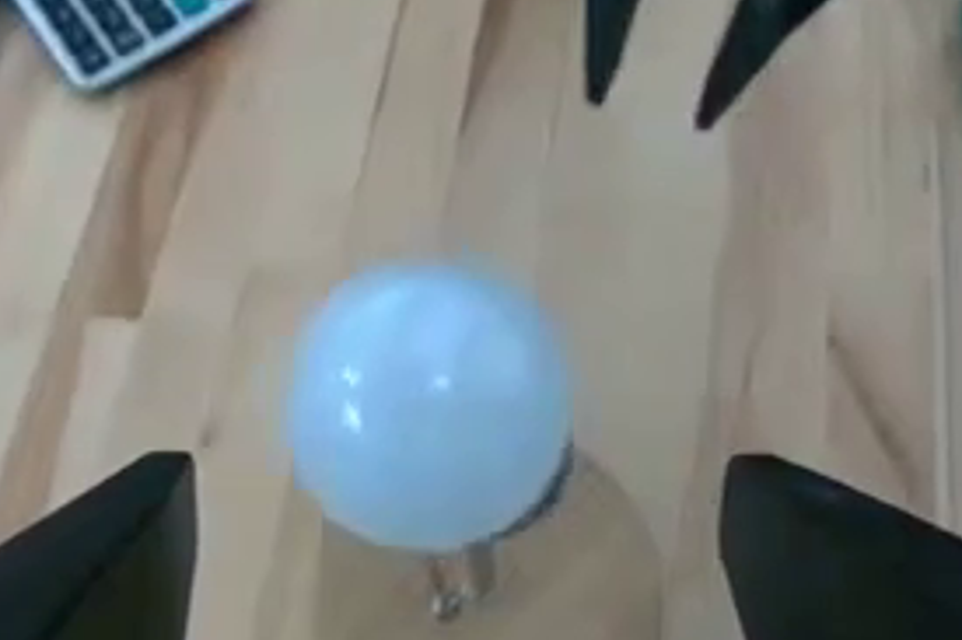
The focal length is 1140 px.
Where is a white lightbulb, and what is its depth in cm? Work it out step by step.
Pixel: (432, 365)
Opposite edges: (428, 264), (428, 550)
Size in pixels = 550 - 264 = 286 px
Real size ≈ 5.8 cm
Depth = focal length * real size / size in pixels = 1140 * 5.8 / 286 = 23.1 cm
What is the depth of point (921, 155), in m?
0.555
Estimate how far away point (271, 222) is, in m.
0.584
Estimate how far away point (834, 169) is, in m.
0.557
